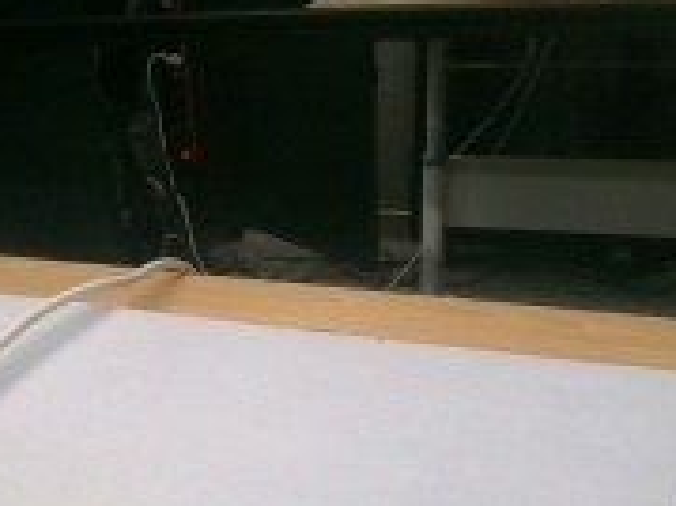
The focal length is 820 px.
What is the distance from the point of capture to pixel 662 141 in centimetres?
204.8

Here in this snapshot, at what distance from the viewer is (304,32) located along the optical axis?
117.6cm

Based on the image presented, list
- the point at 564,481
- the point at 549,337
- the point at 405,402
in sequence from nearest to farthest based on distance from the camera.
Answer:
the point at 564,481
the point at 405,402
the point at 549,337

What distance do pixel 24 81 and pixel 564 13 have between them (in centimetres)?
104.4

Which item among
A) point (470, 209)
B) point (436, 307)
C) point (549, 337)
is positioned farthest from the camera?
point (470, 209)

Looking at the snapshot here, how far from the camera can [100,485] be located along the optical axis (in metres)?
0.321

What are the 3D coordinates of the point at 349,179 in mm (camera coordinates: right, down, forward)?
(22, -185, 2138)

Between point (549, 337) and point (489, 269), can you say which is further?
point (489, 269)

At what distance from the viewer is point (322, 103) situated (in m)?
2.138

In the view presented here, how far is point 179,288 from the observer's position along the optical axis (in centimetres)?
54.1

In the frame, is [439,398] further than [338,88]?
No

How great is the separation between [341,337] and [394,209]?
1.808m

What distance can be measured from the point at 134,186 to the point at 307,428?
176.8 cm

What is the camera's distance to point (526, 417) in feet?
1.209

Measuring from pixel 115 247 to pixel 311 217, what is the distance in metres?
0.611

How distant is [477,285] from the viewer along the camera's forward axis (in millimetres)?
2117

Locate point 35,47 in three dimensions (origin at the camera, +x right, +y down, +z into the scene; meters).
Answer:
(-0.467, -0.320, 1.242)

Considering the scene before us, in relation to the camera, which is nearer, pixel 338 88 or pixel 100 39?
pixel 100 39

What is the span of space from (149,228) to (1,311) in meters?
1.666

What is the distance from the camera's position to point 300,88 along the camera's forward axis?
7.063 ft

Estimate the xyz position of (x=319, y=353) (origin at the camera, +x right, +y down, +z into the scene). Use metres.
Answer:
(-0.011, 0.052, 0.426)

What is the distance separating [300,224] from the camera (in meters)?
2.273

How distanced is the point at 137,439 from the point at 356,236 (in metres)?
1.843
